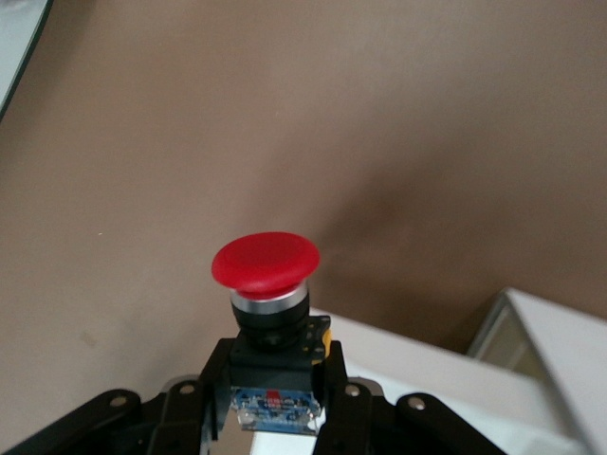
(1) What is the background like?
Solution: A plain brownish surface
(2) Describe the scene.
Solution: A red mushroom-shaped push button with a silvery collar and a black body is at the gripper, between its black arms. Behind it is a plain brownish surface with a soft shadow. A white, box-like object is partly visible at the lower right.
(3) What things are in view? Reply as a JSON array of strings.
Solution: ["red mushroom-shaped push button", "black gripper arms", "white box-like object", "brown surface"]
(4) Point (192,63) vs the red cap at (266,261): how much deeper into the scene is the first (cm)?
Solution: 28.4 cm.
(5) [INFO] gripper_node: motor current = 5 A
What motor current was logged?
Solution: 5 A
